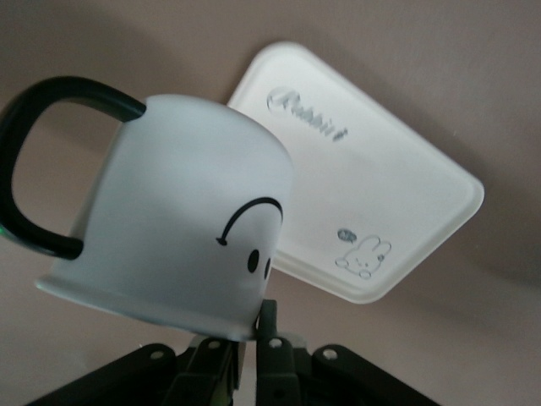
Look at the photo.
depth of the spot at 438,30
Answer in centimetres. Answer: 28.7 cm
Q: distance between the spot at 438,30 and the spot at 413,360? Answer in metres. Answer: 0.498 m
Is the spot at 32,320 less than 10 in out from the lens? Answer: no
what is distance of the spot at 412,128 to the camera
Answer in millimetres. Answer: 333 mm
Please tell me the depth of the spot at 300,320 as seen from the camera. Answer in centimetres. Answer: 47.8 cm
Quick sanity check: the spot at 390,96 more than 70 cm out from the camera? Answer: no
